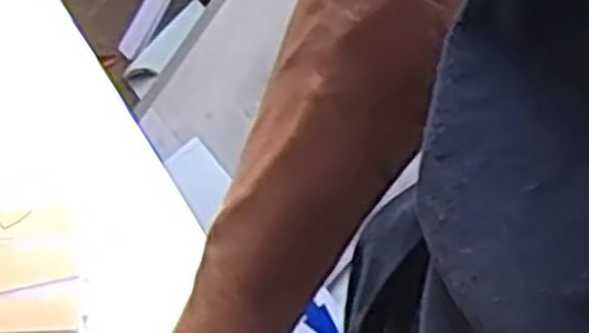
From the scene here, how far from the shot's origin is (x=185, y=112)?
4.966 ft

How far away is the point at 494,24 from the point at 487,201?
0.199 feet

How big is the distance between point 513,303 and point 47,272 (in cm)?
26.3

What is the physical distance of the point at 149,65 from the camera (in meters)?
1.621

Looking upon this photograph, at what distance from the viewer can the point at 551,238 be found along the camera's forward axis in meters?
0.262

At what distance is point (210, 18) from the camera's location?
1493mm

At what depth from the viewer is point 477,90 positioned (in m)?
0.300

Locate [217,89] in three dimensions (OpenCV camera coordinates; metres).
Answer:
(-0.121, -0.121, 1.500)

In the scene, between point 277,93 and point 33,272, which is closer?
point 277,93

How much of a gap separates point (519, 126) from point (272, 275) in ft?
0.368

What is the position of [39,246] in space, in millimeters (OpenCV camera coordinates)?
(-124, 39, 458)

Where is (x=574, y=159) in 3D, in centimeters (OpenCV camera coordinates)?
(7.5, -0.2, 26.9)

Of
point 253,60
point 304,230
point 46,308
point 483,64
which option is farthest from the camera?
point 253,60

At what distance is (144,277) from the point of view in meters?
0.563

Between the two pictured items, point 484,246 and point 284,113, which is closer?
point 484,246

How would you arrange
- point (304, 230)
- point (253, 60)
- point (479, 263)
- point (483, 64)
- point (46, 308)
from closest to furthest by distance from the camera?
point (479, 263)
point (483, 64)
point (304, 230)
point (46, 308)
point (253, 60)

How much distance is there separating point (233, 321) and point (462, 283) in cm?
10.7

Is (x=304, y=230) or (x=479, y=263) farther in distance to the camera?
(x=304, y=230)

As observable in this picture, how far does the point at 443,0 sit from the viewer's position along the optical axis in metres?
0.360

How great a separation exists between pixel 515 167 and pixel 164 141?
1.262 metres

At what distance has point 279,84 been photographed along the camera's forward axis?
36.5 centimetres

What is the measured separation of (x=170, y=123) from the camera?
4.991ft

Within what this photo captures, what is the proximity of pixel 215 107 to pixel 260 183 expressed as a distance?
1160 mm
